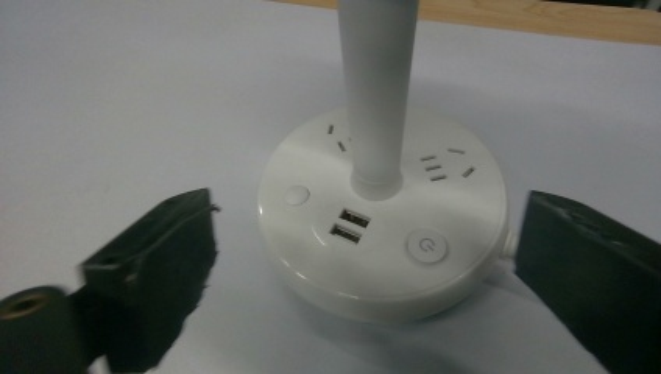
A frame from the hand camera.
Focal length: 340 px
Operator: Check whether the width of the round button @ (x=426, y=242) is under 37 millimetres. Answer yes or no.
Robot: yes
